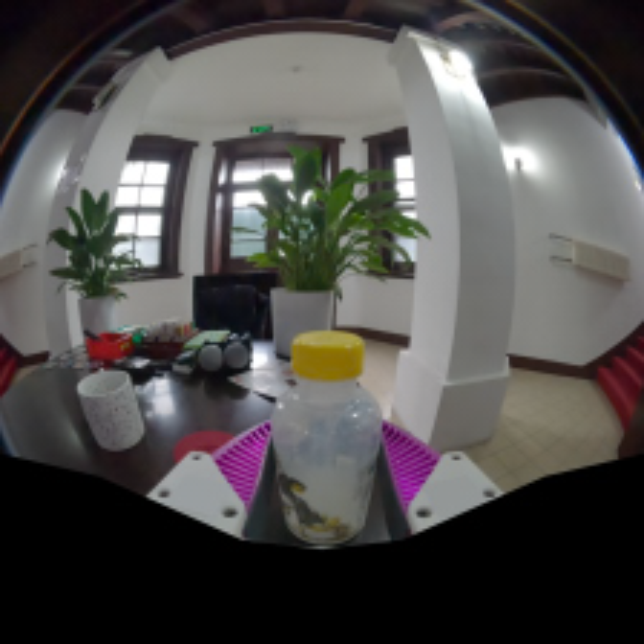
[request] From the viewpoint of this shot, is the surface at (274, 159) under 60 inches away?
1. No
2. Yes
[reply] 1
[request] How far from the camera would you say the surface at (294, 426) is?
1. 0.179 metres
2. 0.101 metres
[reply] 2
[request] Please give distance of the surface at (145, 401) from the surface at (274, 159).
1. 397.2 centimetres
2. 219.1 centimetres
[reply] 1
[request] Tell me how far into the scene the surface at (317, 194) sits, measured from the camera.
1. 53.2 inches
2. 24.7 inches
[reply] 2
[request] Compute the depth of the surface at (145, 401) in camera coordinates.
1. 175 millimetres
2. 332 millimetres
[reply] 2
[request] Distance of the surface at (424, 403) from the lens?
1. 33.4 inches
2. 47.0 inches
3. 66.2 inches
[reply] 2
